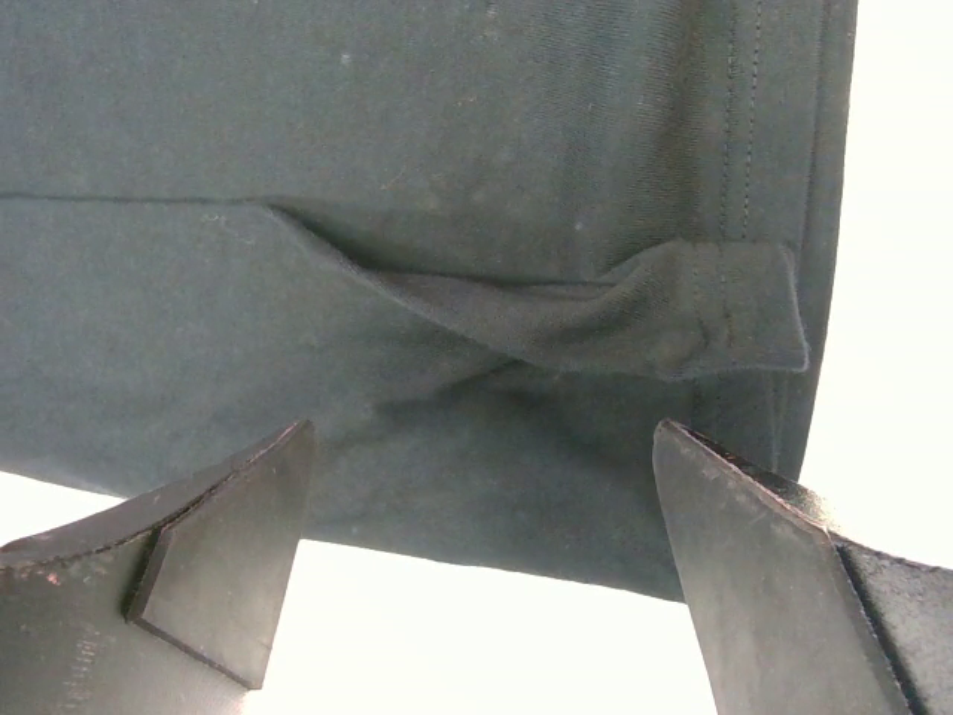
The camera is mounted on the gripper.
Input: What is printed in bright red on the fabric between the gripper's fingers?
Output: Nothing is printed there in red; the fabric is plain and dark.
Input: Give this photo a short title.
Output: Gripper above folded dark fabric
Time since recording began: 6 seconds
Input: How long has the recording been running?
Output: 6 seconds
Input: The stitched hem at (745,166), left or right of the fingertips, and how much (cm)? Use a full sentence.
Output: The off-center distance of the stitched hem at (745,166) from the gripper centerline is 6.1 centimeters right.
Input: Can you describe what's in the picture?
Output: Two gripper fingers reach in over a dark, creased piece of cloth with stitching near its edge, lying on a bright white surface.
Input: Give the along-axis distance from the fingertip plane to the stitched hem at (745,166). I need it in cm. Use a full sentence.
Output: Measured along the approach axis, the fingertips are short of the stitched hem at (745,166) by 4.1 centimeters.
